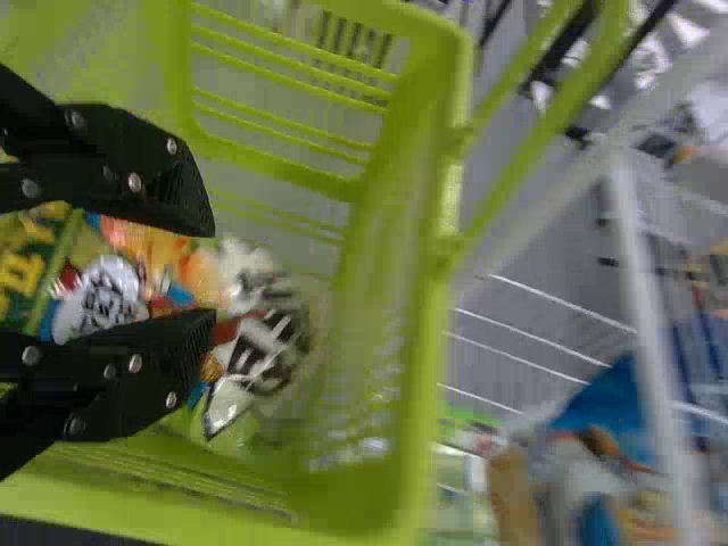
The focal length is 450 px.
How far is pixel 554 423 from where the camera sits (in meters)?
0.407

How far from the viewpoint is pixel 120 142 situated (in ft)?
0.411

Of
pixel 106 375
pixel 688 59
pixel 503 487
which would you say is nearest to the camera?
pixel 106 375

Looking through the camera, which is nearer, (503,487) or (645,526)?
(645,526)

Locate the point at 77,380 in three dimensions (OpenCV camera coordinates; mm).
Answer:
(-70, 27, 107)

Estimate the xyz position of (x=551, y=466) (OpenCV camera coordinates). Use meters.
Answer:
(0.153, 0.166, 0.375)

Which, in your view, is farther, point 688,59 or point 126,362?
point 688,59

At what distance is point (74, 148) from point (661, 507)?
38.8 cm

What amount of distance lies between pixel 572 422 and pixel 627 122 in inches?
9.86

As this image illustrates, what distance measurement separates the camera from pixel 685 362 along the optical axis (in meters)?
0.322

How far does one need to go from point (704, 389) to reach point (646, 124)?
0.185m

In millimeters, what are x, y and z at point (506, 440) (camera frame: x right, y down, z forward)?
(213, 264, 690)

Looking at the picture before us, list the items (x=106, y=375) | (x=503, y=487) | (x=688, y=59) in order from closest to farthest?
(x=106, y=375)
(x=688, y=59)
(x=503, y=487)

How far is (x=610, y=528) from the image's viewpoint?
322 mm

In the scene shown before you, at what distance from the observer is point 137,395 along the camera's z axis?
0.411ft

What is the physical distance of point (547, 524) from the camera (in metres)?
0.358

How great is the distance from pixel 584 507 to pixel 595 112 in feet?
8.350

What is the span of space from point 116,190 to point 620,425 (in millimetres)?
378

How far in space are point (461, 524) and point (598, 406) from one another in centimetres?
35.4

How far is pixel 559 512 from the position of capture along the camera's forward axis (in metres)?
0.354

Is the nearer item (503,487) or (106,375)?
(106,375)

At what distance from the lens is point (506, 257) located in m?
0.411

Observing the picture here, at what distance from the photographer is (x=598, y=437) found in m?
0.358
